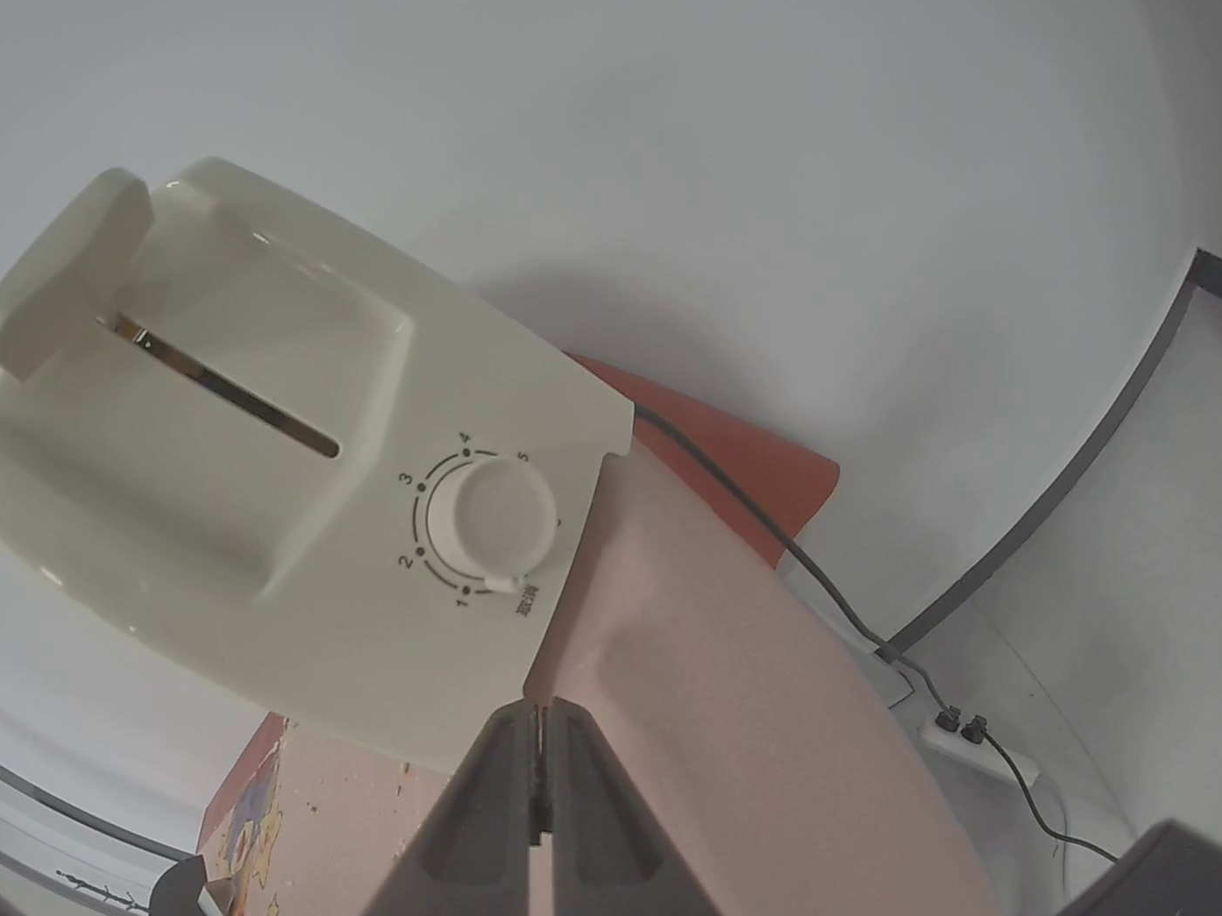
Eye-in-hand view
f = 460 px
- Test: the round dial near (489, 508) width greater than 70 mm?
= No.
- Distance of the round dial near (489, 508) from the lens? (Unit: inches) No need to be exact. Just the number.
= 4
